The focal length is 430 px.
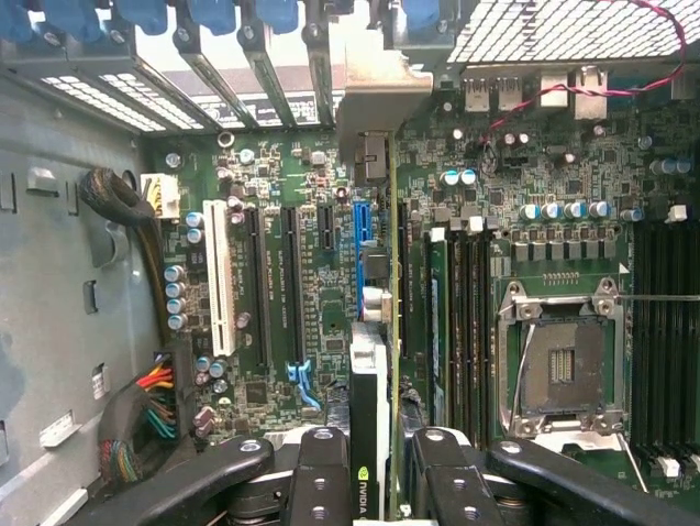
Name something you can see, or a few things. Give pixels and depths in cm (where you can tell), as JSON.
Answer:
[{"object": "motherboard", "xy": [570, 219], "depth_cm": 25.2}, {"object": "gpu", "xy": [370, 406]}]

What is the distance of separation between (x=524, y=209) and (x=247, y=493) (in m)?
0.208

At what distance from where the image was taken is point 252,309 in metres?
0.252

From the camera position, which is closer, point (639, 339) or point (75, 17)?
point (75, 17)

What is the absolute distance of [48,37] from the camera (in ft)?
0.437

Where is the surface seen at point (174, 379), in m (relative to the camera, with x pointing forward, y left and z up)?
(0.231, 0.095, -0.062)

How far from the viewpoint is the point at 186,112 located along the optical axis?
202mm

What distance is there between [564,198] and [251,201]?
181 millimetres

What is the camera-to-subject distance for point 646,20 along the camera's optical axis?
0.170 meters

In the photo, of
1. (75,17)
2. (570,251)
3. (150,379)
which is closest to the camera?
(75,17)

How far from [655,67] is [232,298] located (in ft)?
0.842

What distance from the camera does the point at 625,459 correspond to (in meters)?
0.263

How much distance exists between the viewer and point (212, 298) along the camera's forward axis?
9.48 inches

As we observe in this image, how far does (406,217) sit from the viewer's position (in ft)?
0.798

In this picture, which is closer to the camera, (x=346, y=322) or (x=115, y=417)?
(x=115, y=417)

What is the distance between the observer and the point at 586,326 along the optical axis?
0.837 feet

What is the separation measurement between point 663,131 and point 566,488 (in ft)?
0.805

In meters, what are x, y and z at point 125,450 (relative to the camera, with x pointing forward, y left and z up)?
(0.186, 0.098, -0.082)
